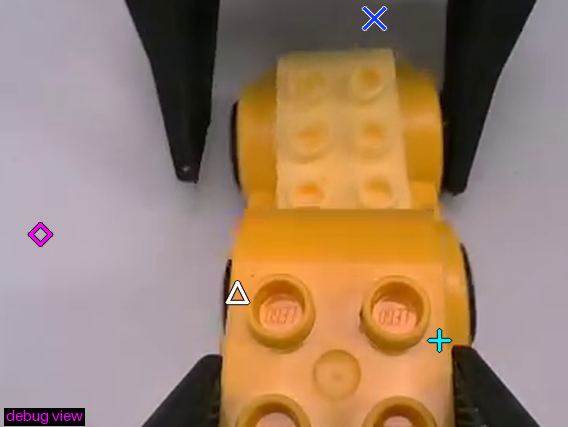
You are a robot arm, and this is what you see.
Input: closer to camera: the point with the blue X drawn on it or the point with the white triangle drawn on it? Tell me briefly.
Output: It's the point with the white triangle drawn on it.
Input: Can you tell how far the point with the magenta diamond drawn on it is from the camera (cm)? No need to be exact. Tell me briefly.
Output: The camera is 19 cm from the point with the magenta diamond drawn on it.
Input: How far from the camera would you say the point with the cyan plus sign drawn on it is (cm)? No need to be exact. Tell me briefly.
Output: Roughly 9 cm from the viewpoint.
